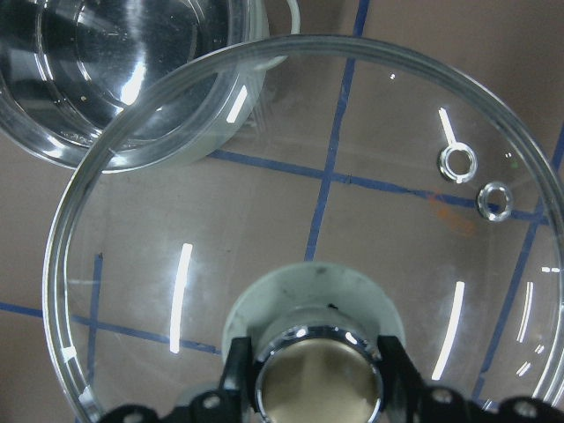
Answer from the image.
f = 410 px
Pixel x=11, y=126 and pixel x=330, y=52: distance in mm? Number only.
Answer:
278
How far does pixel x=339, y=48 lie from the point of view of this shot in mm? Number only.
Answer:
181
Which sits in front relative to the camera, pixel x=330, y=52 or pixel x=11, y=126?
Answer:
pixel x=330, y=52
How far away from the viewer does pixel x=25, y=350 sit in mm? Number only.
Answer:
518
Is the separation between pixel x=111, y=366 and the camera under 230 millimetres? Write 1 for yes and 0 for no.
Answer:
0
